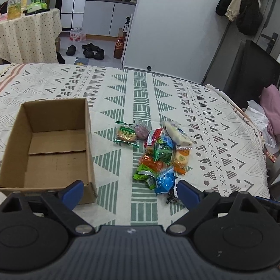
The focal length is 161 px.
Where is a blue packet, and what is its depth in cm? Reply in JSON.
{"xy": [165, 181], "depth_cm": 29.5}
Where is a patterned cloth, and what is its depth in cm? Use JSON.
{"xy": [154, 92], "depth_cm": 56.9}
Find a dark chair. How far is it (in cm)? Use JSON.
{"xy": [247, 71], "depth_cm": 57.6}
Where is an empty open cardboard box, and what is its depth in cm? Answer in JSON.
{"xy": [50, 150], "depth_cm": 31.9}
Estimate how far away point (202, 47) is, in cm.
129.9
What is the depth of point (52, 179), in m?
0.28
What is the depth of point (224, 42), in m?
1.16
